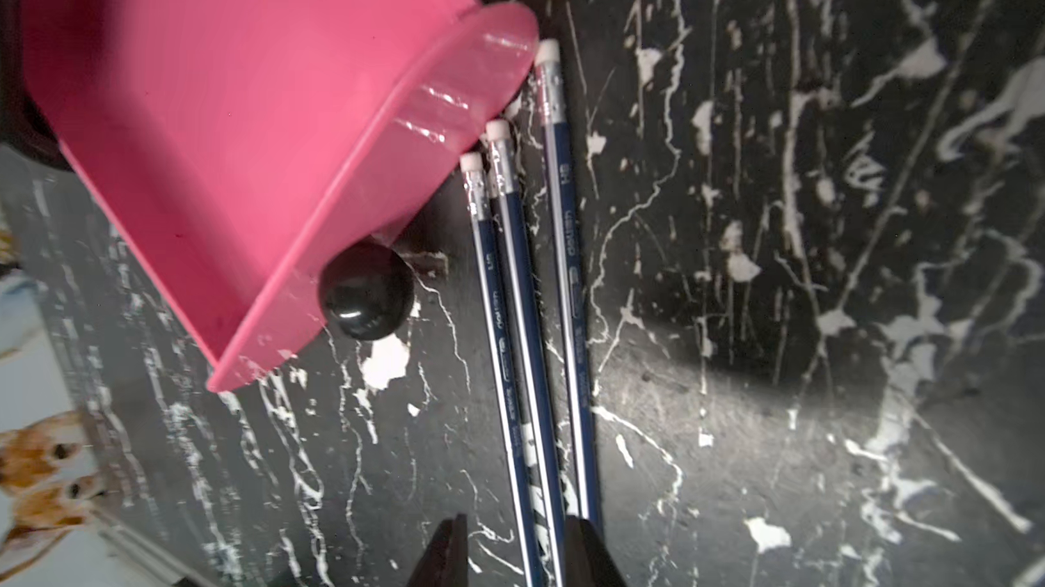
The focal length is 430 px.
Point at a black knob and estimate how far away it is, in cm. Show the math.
Pixel: (365, 291)
Endpoints: (332, 261), (403, 320)
Span in pixels = √((403 − 332)² + (320 − 261)²) = 92 px
True span ≈ 2.8 cm
Depth = focal length × true span ÷ span in pixels = 430 × 2.8 ÷ 92 = 13.1 cm
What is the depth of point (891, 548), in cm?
10.8
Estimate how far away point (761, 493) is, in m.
0.120
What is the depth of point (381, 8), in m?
0.134
